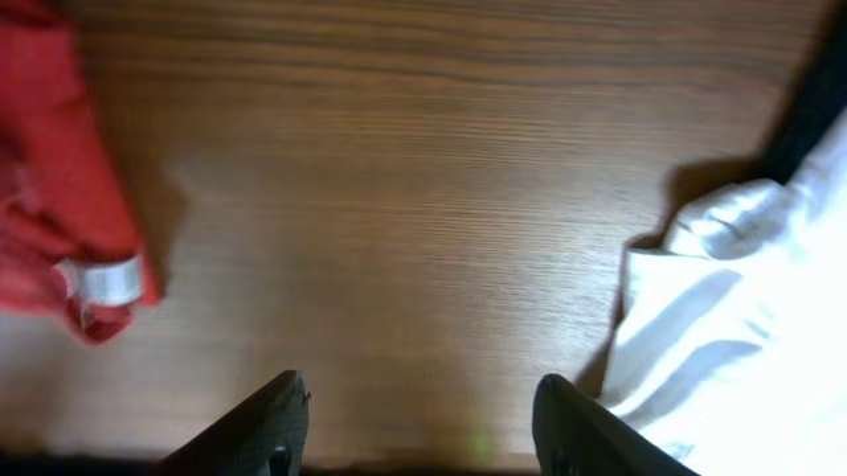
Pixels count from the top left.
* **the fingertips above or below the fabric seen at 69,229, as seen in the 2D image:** below
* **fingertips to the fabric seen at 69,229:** 251 mm
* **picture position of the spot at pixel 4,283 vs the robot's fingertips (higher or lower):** higher
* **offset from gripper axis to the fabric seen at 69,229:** 200 mm left / 26 mm down
